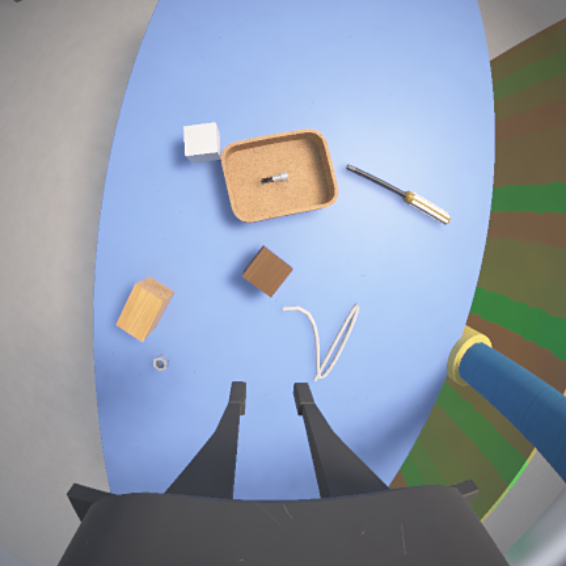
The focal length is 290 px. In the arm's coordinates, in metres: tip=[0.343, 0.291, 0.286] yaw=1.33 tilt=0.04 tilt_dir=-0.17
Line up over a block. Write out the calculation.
Block: pixel (266, 271)
Spot straight below the gripper: (261, 296)
Offset right in the picture ≈ 0.003 m
Offset up in the picture ≈ 0.037 m
Picture right, in the arm's axes = (cos(yaw), sin(yaw)) = (cos(1.33), sin(1.33)) = (0.238, 0.971)
Picture up, in the arm's axes = (-sin(yaw), cos(yaw)) = (-0.971, 0.238)
Move = offset right × picture right + offset up × picture up = 0.003 × (0.238, 0.971) + 0.037 × (-0.971, 0.238) = (-0.035, 0.012) m
Goal = tip + move = (0.343, 0.291) + (-0.035, 0.012) = (0.308, 0.303) m
Distance to move = √((-0.035)² + 0.012²) = 0.037 m
Lined up already (within 0.02 m)? 0.037 ≥ 0.02, so no
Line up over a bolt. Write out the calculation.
Bolt: pixel (275, 178)
Spot straight below the gripper: (261, 296)
Offset right in the picture ≈ 0.012 m
Offset up in the picture ≈ 0.143 m
Picture right, in the arm's axes = (cos(yaw), sin(yaw)) = (cos(1.33), sin(1.33)) = (0.238, 0.971)
Picture up, in the arm's axes = (-sin(yaw), cos(yaw)) = (-0.971, 0.238)
Move = offset right × picture right + offset up × picture up = 0.012 × (0.238, 0.971) + 0.143 × (-0.971, 0.238) = (-0.136, 0.046) m
Goal = tip + move = (0.343, 0.291) + (-0.136, 0.046) = (0.207, 0.337) m
Distance to move = √((-0.136)² + 0.046²) = 0.144 m
Lined up already (within 0.02 m)? 0.144 ≥ 0.02, so no
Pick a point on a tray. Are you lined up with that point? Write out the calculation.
Tray: pixel (273, 160)
Spot straight below the gripper: (261, 296)
Offset right in the picture ≈ 0.009 m
Offset up in the picture ≈ 0.168 m
Picture right, in the arm's axes = (cos(yaw), sin(yaw)) = (cos(1.33), sin(1.33)) = (0.238, 0.971)
Picture up, in the arm's axes = (-sin(yaw), cos(yaw)) = (-0.971, 0.238)
Move = offset right × picture right + offset up × picture up = 0.009 × (0.238, 0.971) + 0.168 × (-0.971, 0.238) = (-0.161, 0.049) m
Goal = tip + move = (0.343, 0.291) + (-0.161, 0.049) = (0.182, 0.340) m
Distance to move = √((-0.161)² + 0.049²) = 0.168 m
Lined up (within 0.02 m)? 0.168 ≥ 0.02, so no
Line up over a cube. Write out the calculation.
Cube: pixel (202, 142)
Spot straight below the gripper: (261, 296)
Offset right in the picture ≈ -0.070 m
Offset up in the picture ≈ 0.181 m
Picture right, in the arm's axes = (cos(yaw), sin(yaw)) = (cos(1.33), sin(1.33)) = (0.238, 0.971)
Picture up, in the arm's axes = (-sin(yaw), cos(yaw)) = (-0.971, 0.238)
Move = offset right × picture right + offset up × picture up = -0.070 × (0.238, 0.971) + 0.181 × (-0.971, 0.238) = (-0.192, -0.025) m
Goal = tip + move = (0.343, 0.291) + (-0.192, -0.025) = (0.151, 0.266) m
Distance to move = √((-0.192)² + (-0.025)²) = 0.194 m
Lined up already (within 0.02 m)? 0.194 ≥ 0.02, so no
